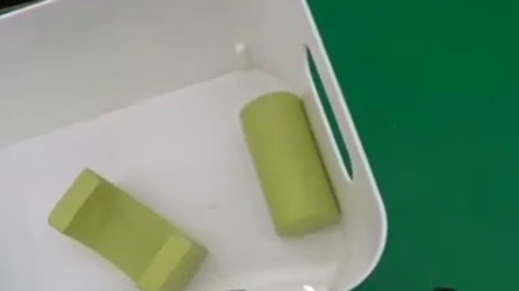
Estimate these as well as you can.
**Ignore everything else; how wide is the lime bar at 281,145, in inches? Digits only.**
1.1

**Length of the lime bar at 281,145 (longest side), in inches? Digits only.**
2.6

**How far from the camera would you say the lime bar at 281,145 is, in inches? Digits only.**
9.4

